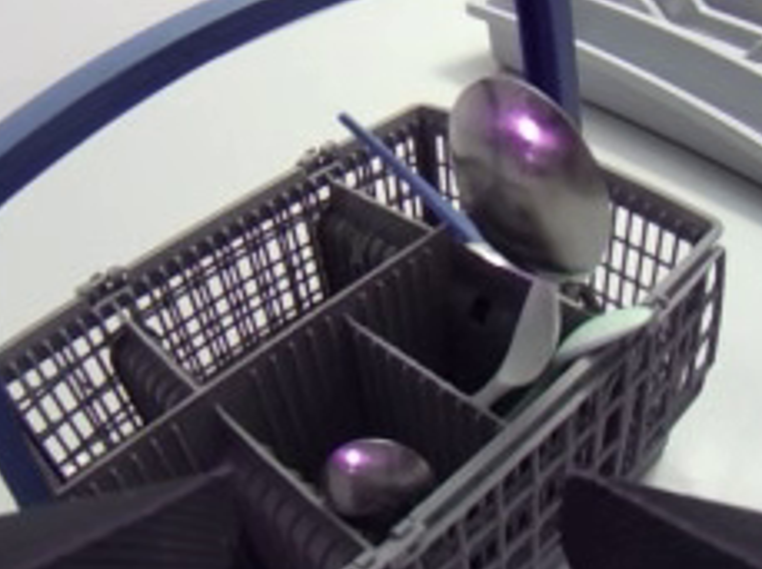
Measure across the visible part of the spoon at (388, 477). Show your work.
Physical size ≈ 2.7 cm
Opposite edges: (324, 477), (434, 477)
Size in pixels = 434 − 324 = 110 px
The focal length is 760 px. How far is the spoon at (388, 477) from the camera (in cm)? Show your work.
Distance from the camera = focal length × physical size / size in pixels = 760 × 2.7 / 110 = 18.7 cm
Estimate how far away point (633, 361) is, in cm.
22.0
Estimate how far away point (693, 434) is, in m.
0.318
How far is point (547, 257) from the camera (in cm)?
17.3
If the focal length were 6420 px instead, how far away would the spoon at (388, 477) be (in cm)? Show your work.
Distance from the camera = focal length × physical size / size in pixels = 6420 × 2.7 / 110 = 157.6 cm
